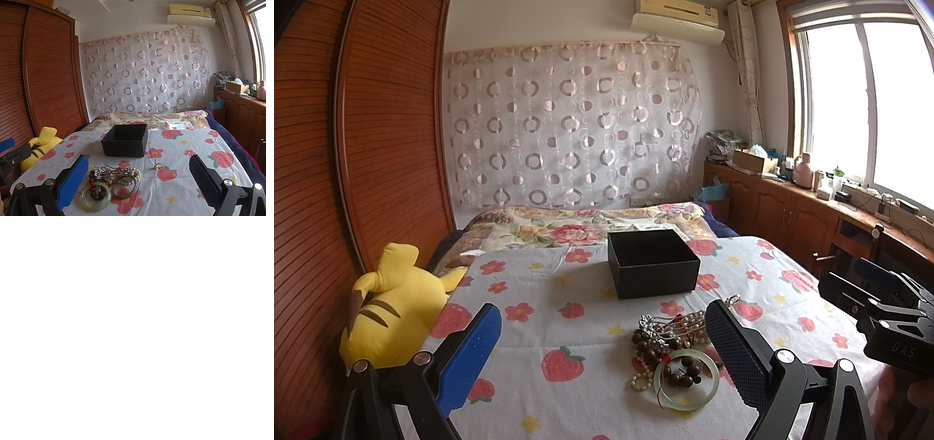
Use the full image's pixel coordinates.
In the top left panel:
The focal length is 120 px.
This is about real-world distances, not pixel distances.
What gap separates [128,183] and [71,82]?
4.388 ft

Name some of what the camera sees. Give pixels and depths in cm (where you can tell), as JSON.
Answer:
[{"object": "soft white cloth", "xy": [180, 207], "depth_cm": 16.3}, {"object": "small ring", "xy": [159, 166]}, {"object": "flat engraved silver cuff", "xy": [126, 190], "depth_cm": 22.9}]

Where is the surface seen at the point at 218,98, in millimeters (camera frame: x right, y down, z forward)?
(1447, -205, 1758)

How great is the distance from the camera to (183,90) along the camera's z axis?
6.800 ft

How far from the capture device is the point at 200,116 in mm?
1216

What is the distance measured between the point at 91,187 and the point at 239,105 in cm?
177.3

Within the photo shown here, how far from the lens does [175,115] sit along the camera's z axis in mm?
1442

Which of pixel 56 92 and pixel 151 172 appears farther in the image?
pixel 56 92

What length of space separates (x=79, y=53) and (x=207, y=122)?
2.52m

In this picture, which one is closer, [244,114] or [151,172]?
[151,172]

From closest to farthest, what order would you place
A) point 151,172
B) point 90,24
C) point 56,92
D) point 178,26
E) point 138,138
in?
point 151,172 < point 138,138 < point 56,92 < point 178,26 < point 90,24

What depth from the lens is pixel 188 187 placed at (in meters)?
0.21

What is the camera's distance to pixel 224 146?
309 mm

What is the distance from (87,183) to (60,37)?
142.1 centimetres

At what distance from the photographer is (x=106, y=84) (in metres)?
2.30

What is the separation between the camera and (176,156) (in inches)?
12.67

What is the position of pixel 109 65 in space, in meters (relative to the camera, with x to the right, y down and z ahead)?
(-0.447, -0.792, 2.206)

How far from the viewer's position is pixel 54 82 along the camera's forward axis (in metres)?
1.01
